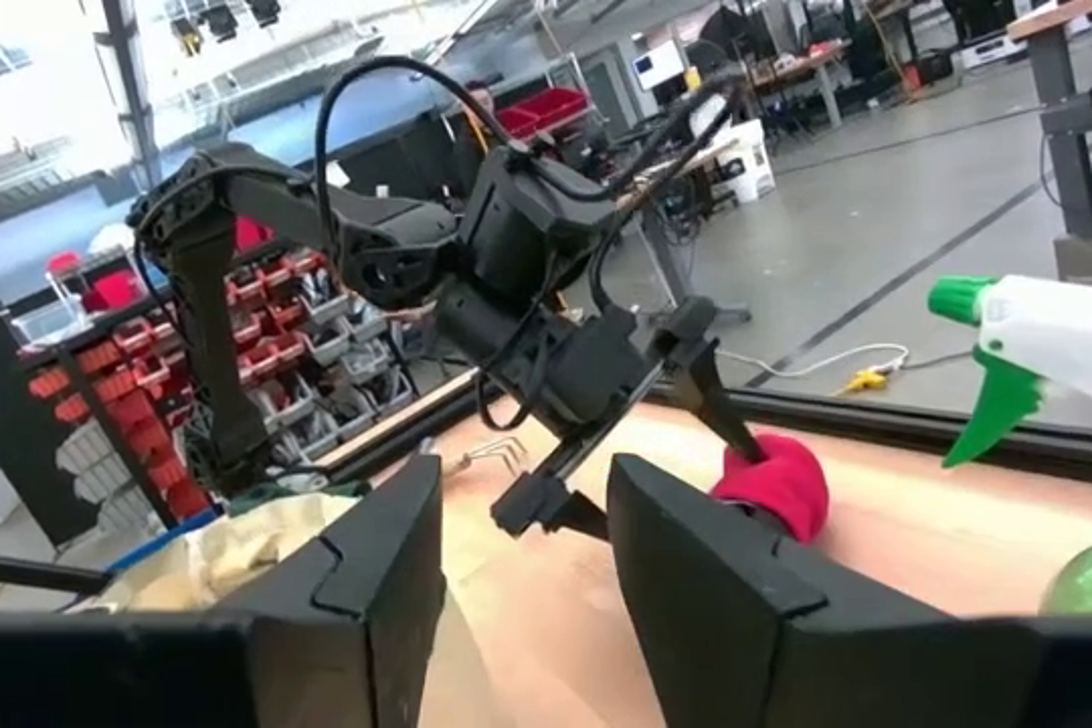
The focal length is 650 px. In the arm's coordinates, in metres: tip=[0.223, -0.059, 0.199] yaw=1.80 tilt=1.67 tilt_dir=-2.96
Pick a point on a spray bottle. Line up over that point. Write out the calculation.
Spray bottle: at (1032, 314)
Spot straight below the gripper: below the picture
Gap right in the picture ≈ 0.143 m
Gap up in the picture ≈ 0.082 m
Picture right, in the arm's axes = (cos(yaw), sin(yaw)) = (cos(1.80), sin(1.80)) = (-0.227, 0.974)
Picture up, in the arm's axes = (-sin(yaw), cos(yaw)) = (-0.974, -0.227)
Move = gap right × picture right + gap up × picture up = 0.143 × (-0.227, 0.974) + 0.082 × (-0.974, -0.227) = (-0.112, 0.121) m
New position = tip + move = (0.223, -0.059) + (-0.112, 0.121) = (0.111, 0.062) m
Distance to move = √((-0.112)² + 0.121²) = 0.165 m
Lined up before moving (within 0.02 m)? 0.165 ≥ 0.02, so no
